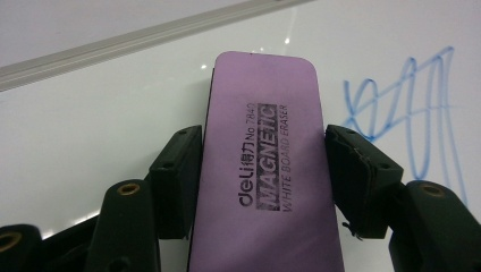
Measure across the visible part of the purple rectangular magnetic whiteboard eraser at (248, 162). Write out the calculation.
True span ≈ 4.4 cm
Edges: (203, 162), (326, 162)
Apparent span = 326 - 203 = 123 px
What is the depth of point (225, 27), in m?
0.177
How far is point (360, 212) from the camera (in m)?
0.071
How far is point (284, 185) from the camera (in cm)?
8.3
